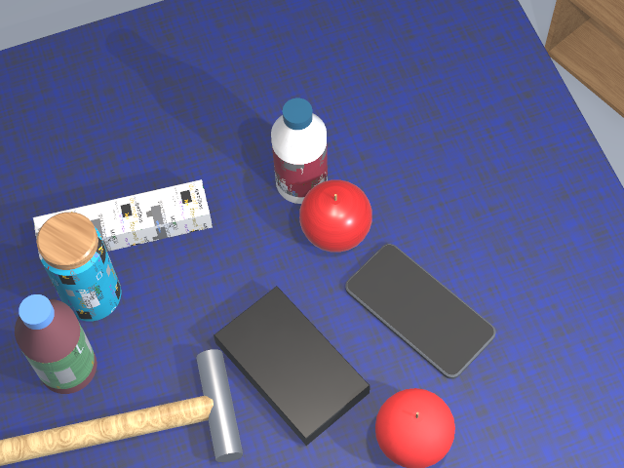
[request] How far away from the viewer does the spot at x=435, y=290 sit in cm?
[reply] 127 centimeters
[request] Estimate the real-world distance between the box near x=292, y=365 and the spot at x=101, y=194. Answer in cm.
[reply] 30 centimeters
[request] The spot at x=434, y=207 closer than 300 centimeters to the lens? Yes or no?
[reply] yes
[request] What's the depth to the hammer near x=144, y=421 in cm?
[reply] 119 centimeters
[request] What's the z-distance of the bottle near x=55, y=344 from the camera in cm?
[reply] 113 centimeters
